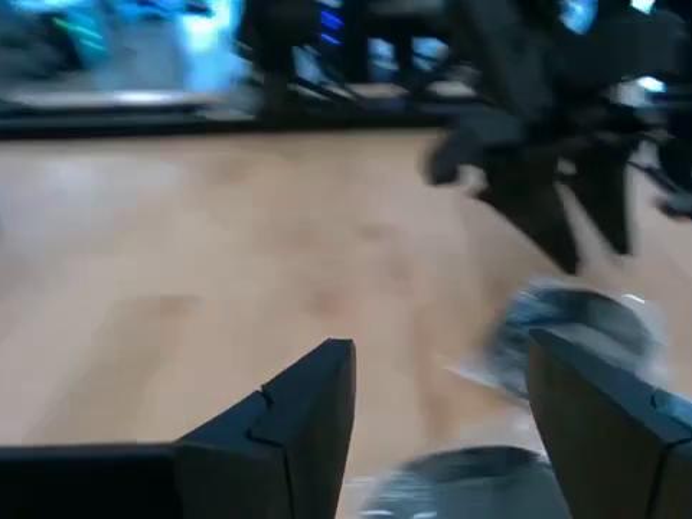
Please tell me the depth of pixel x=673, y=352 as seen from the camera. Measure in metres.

0.233 metres

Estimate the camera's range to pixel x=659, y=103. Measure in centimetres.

49.9 centimetres

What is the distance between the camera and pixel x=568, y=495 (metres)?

0.081 metres

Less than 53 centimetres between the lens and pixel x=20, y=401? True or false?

True

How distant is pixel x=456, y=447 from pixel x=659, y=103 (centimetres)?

50.4 centimetres

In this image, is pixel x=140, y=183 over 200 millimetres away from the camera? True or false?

True

